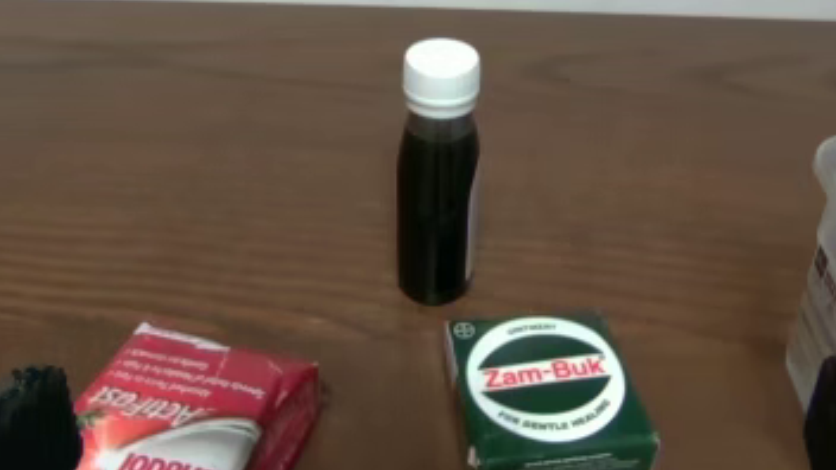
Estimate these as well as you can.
distance from fingertips to the white cap - 20 cm
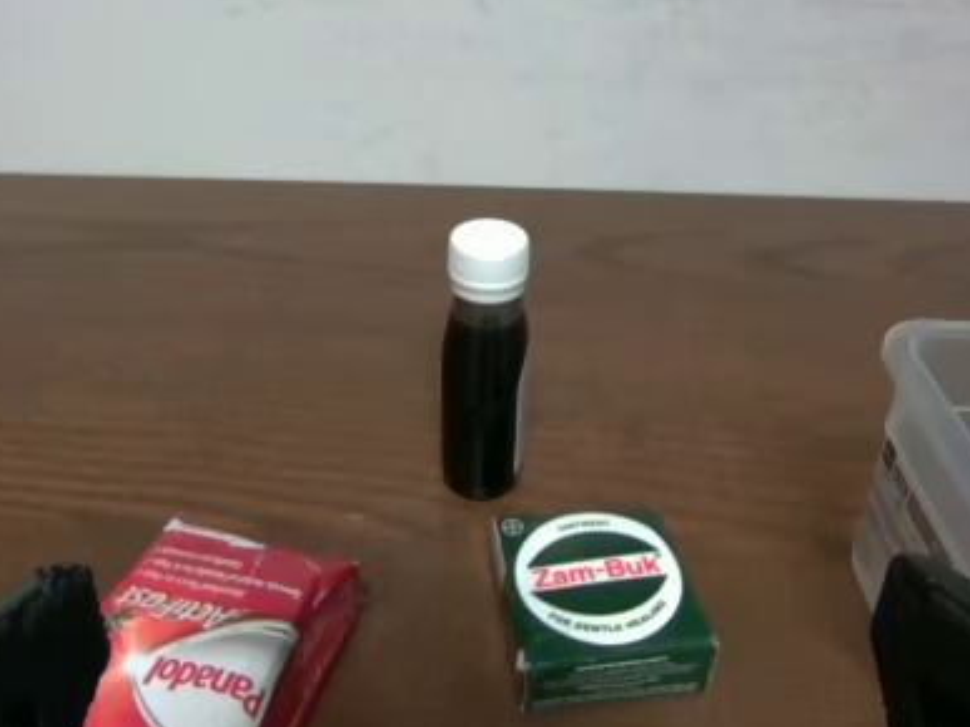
distance from fingertips to the green Zam-Buk box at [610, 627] - 18 cm
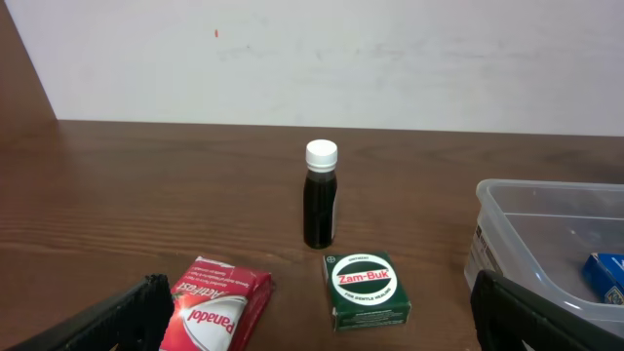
distance from fingertips to the white cap - 20 cm
